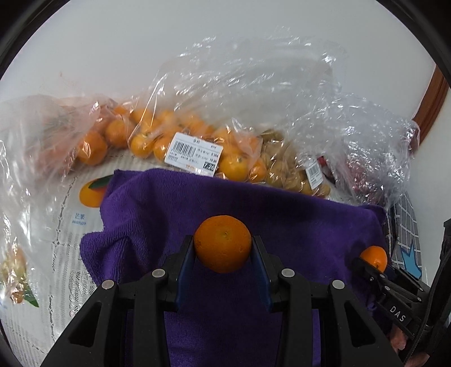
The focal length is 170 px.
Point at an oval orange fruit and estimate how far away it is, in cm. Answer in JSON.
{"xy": [223, 242], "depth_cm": 10.4}
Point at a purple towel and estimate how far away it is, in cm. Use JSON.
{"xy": [223, 325], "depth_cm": 10.9}
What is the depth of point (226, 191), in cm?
15.3
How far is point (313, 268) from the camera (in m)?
0.157
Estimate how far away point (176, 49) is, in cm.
15.7
